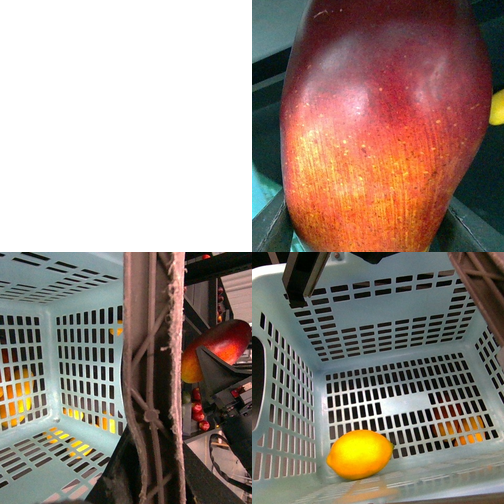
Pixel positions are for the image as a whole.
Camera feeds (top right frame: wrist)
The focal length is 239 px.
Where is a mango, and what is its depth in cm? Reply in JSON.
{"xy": [385, 124], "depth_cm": 6.2}
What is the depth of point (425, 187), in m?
0.066
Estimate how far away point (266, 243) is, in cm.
6.6
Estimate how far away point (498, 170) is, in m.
0.433
